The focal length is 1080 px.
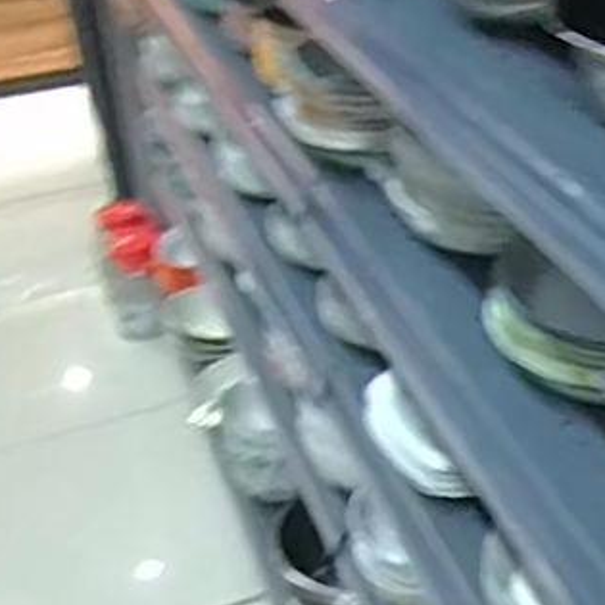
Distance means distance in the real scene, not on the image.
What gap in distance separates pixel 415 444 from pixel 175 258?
113.8 cm

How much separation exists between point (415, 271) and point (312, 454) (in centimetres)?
49.4

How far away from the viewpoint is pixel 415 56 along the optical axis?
0.771 meters

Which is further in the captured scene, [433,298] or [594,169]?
[433,298]

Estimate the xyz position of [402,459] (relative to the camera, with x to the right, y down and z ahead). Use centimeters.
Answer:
(9.4, 14.8, 102.1)

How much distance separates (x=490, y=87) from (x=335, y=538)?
749 millimetres

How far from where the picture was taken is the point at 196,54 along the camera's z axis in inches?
57.45

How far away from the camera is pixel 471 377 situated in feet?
2.794

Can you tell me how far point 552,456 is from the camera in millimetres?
767

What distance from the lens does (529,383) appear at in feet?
2.564

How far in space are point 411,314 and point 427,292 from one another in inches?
1.49

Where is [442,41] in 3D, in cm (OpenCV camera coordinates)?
(10.1, -19.0, 77.6)

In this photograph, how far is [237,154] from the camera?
5.056 feet

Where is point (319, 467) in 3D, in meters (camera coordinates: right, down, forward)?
(0.022, 0.203, 1.348)

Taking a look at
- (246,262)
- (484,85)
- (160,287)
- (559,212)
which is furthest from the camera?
(160,287)

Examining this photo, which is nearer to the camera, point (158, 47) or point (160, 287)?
point (158, 47)

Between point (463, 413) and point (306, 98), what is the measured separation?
0.399m

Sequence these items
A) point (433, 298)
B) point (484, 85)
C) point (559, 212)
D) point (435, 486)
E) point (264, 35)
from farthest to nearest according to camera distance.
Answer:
point (264, 35) → point (435, 486) → point (433, 298) → point (484, 85) → point (559, 212)

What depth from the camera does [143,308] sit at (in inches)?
88.32

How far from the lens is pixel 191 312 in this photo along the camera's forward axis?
207.9 cm

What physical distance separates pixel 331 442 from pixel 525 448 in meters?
0.489

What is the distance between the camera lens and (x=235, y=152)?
1.542m

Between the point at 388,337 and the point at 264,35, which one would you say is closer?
the point at 388,337
